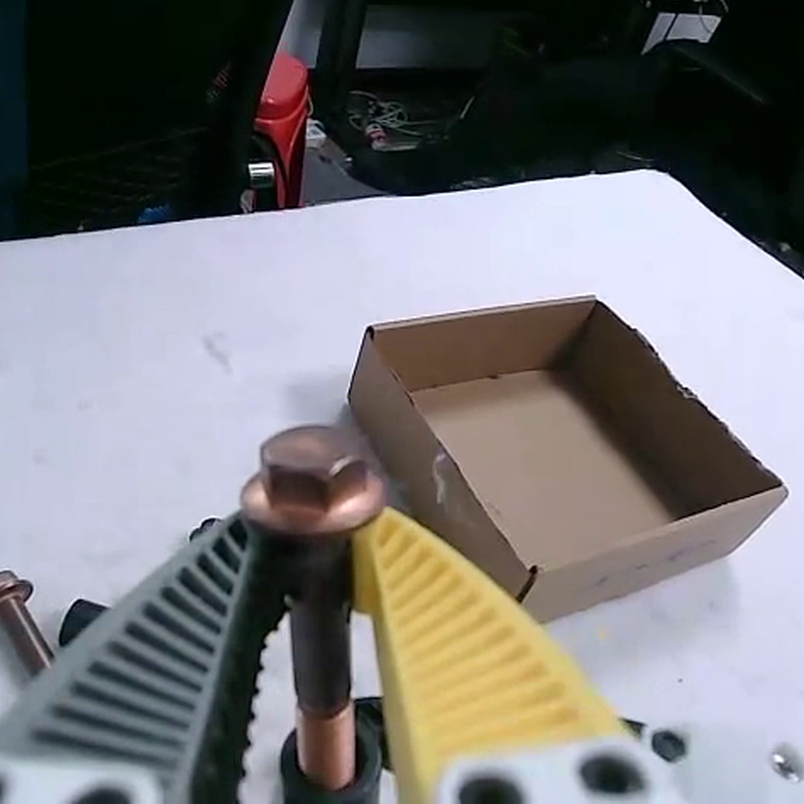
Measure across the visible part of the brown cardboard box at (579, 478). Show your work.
Real size ≈ 16.5 cm
Opposite edges: (425, 318), (671, 574)
Size in pixels = √((671 - 425)² + (574 - 318)²) = 355 px
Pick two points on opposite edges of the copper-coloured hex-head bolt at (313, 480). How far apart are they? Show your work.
Real size ≈ 1.7 cm
Opposite edges: (313, 427), (313, 535)
Size in pixels = 535 - 427 = 108 px
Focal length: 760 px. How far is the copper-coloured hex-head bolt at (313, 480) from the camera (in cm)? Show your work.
Distance from the camera = focal length · real size / size in pixels = 760 · 1.7 / 108 = 12.0 cm
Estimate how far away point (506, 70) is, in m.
1.638
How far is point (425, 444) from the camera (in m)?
0.336
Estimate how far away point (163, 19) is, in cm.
56.4
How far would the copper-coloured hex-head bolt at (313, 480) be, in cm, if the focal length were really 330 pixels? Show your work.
Distance from the camera = focal length · real size / size in pixels = 330 · 1.7 / 108 = 5.2 cm
